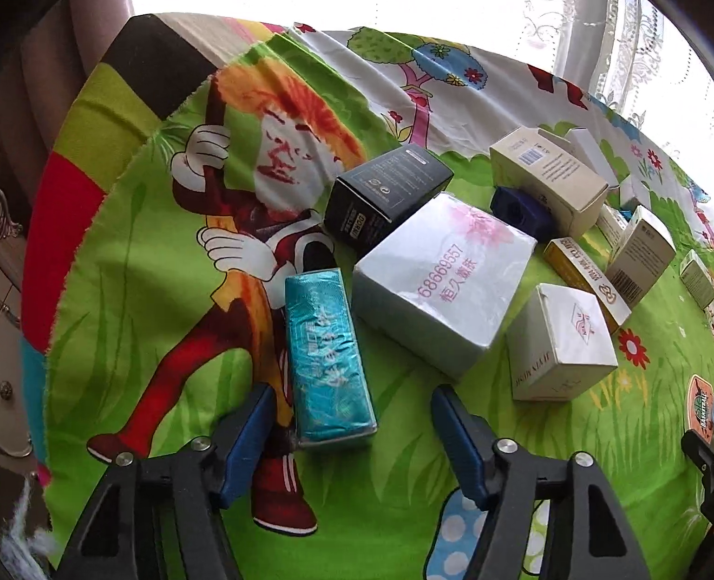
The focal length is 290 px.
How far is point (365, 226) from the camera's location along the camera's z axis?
0.152m

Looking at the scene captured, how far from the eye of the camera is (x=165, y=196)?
0.101 metres

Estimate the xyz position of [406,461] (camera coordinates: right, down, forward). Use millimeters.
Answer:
(21, 71, 102)

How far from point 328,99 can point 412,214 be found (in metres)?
0.129

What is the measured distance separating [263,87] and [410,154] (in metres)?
0.103

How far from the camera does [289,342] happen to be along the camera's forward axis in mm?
107

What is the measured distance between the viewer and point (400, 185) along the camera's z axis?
0.503 feet

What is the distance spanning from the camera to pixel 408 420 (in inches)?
4.49

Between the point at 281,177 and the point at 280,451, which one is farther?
the point at 281,177

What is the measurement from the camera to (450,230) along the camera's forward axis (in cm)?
14.0

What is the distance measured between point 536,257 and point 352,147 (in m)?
0.157

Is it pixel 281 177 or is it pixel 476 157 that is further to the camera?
pixel 476 157

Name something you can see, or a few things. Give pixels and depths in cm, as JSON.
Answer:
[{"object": "small white cube box", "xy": [562, 344], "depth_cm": 9.0}, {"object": "cream carton", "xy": [548, 181], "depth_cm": 16.9}, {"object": "teal foil-wrapped box", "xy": [325, 358], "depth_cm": 10.2}, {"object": "black box", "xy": [386, 195], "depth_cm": 14.5}]

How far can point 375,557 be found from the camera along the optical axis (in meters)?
0.075

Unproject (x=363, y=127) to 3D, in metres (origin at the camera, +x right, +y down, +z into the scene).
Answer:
(0.006, -0.137, 0.213)

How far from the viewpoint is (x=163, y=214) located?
0.334ft

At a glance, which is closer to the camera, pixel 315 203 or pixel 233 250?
pixel 233 250

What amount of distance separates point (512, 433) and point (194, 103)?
0.707 ft
